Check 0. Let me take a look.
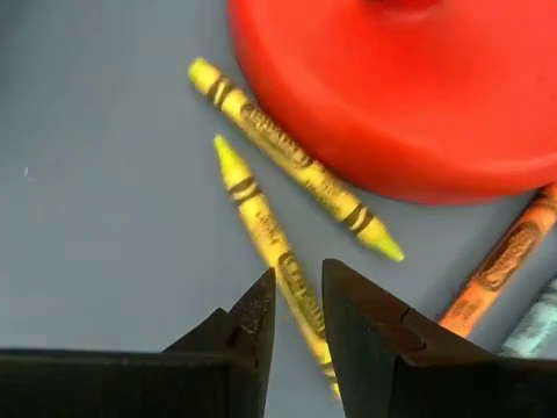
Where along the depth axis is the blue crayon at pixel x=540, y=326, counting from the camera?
12.3 centimetres

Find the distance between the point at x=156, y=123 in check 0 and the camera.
12.3 centimetres

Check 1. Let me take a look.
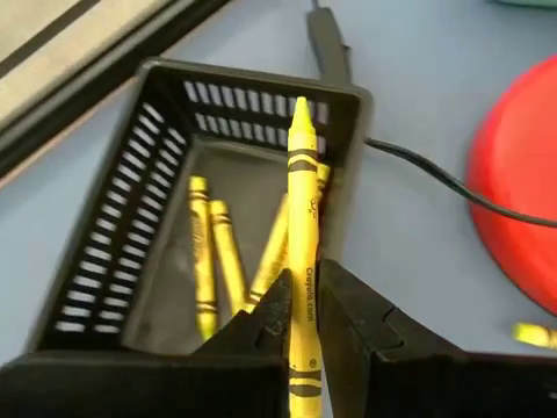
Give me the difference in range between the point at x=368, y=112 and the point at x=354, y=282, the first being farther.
7.2 centimetres

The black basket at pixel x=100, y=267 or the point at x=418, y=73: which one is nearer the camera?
the black basket at pixel x=100, y=267

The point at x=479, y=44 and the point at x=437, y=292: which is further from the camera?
the point at x=479, y=44

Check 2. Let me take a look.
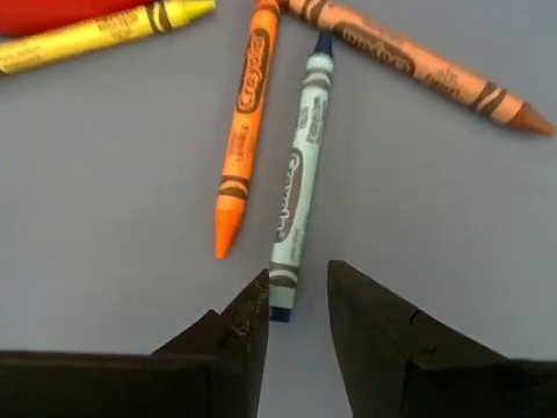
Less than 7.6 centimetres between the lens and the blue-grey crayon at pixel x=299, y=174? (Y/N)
N

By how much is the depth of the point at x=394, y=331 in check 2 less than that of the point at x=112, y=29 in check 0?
5.9 centimetres

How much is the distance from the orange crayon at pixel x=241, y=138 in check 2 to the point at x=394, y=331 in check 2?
7.2 centimetres

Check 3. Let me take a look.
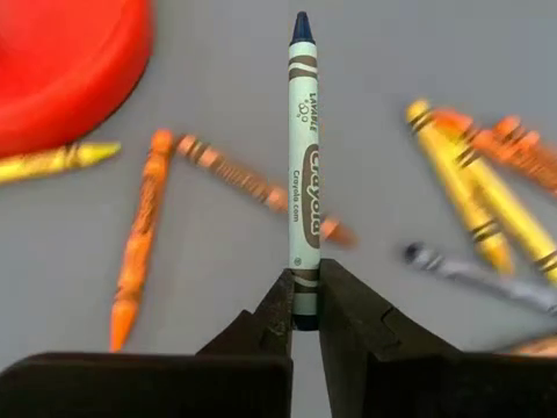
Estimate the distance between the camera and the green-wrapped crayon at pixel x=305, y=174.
10.5 centimetres

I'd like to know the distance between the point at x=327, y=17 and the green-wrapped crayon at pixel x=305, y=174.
13.7 centimetres

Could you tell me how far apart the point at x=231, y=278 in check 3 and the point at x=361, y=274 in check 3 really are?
5.7 centimetres

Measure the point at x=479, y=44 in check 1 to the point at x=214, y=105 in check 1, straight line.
15.8 centimetres

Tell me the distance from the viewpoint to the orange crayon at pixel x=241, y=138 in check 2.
11.5 centimetres

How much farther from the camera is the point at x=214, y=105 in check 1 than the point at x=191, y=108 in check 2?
7.1 centimetres

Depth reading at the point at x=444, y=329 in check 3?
16.7 centimetres

